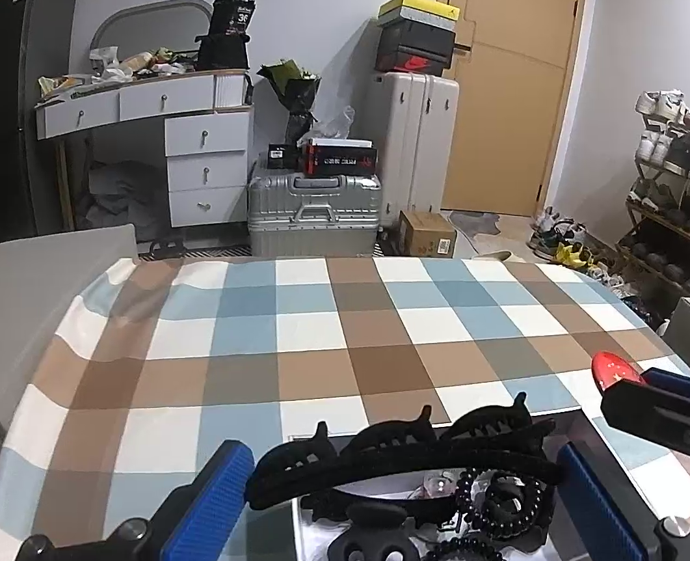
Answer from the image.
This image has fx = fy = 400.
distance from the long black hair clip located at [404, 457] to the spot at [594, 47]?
approx. 2.68 m
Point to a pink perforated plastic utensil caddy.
This image doesn't seem to have a pink perforated plastic utensil caddy in it.
